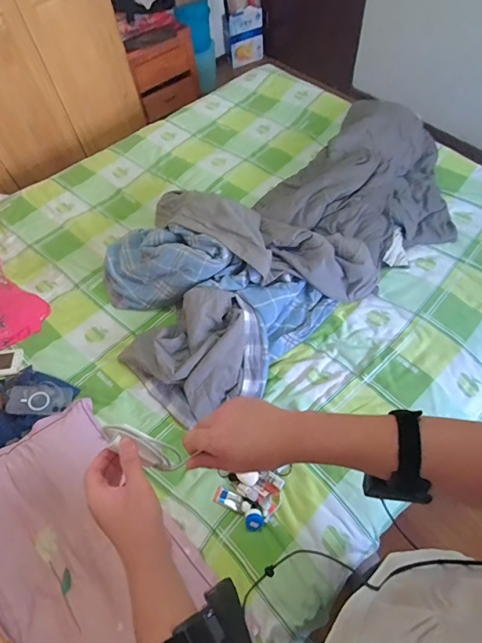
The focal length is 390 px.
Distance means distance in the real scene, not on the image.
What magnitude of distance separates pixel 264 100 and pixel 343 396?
4.885 ft

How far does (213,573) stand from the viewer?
885 millimetres

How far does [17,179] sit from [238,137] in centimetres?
115.8

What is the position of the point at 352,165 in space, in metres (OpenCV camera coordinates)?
(0.406, -0.567, 1.411)

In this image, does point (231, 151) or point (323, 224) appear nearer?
point (323, 224)

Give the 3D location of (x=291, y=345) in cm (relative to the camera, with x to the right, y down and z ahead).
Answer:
(15.9, 7.4, 122.4)

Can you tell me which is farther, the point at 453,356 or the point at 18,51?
the point at 18,51

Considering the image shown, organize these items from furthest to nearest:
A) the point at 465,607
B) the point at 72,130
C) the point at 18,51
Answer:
the point at 72,130
the point at 18,51
the point at 465,607

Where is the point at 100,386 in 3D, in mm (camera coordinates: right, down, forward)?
(-425, 197, 1178)

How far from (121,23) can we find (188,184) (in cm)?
108.4

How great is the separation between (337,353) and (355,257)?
1.012 ft

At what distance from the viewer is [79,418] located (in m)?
1.104

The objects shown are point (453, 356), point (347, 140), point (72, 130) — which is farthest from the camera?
point (72, 130)

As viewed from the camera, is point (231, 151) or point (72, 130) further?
point (72, 130)

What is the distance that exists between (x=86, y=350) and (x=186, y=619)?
1.022 meters

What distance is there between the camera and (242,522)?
0.976 meters

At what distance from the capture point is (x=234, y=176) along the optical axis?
1.610 m

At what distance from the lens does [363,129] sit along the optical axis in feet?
4.889

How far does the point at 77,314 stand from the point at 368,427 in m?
1.155

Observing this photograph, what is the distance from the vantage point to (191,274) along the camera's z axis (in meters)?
1.213

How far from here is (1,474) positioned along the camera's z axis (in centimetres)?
96.4

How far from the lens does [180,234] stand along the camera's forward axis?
1.316 metres

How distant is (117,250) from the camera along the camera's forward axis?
4.569 feet
